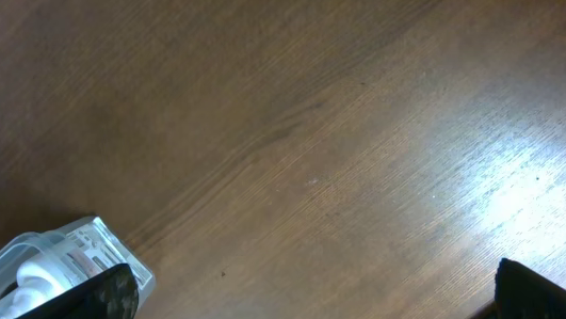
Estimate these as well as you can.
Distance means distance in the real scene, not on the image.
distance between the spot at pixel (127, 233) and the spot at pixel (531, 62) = 19.1 inches
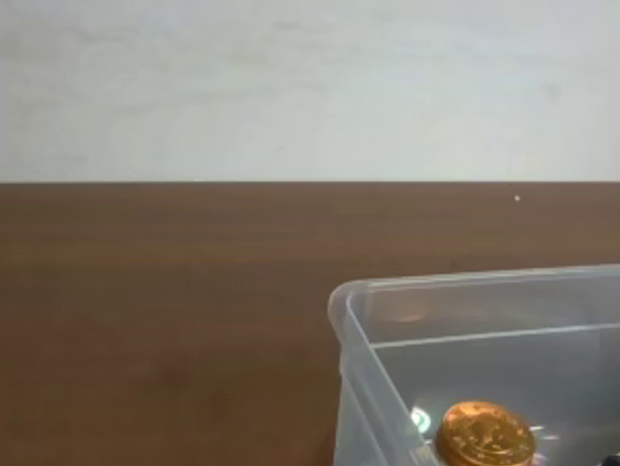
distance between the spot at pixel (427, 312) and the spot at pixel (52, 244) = 12.4 inches
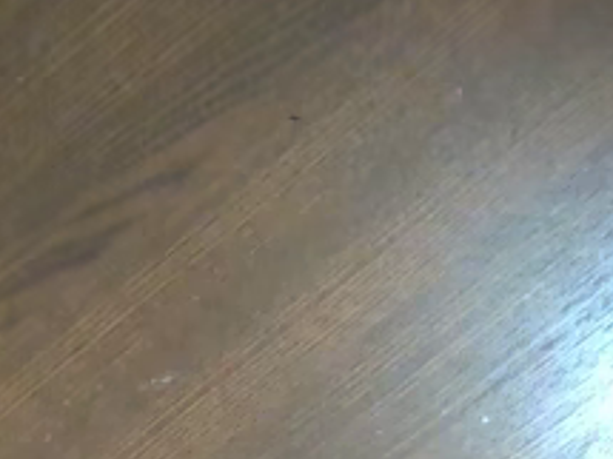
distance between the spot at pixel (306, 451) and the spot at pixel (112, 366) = 3.5 inches
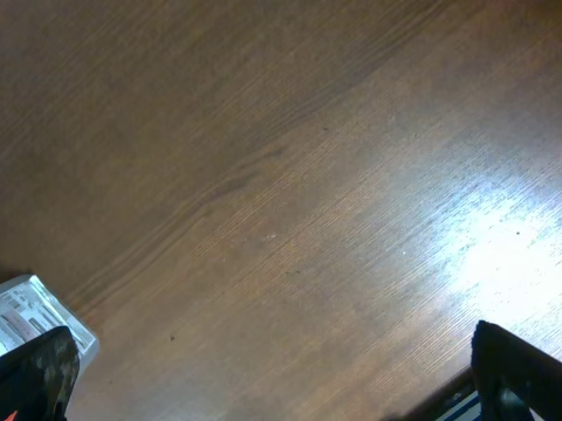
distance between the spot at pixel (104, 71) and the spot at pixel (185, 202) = 5.8 inches
